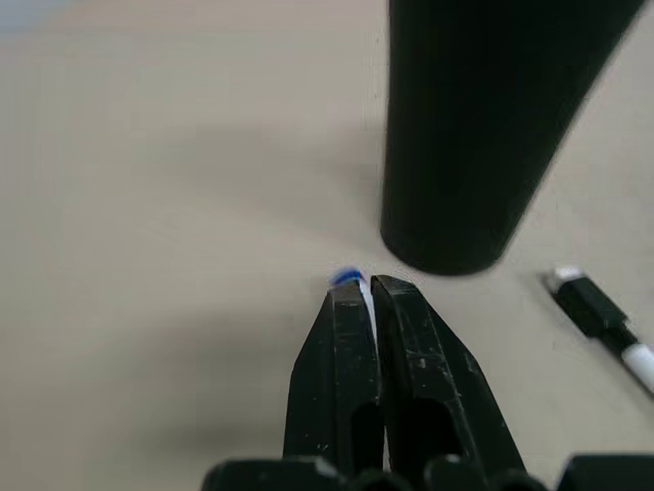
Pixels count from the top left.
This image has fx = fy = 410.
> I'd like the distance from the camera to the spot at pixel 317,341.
71 mm
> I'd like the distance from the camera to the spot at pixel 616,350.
147 mm
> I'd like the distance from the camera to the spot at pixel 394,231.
174 mm
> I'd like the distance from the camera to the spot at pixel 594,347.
152 mm
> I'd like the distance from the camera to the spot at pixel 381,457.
62 mm
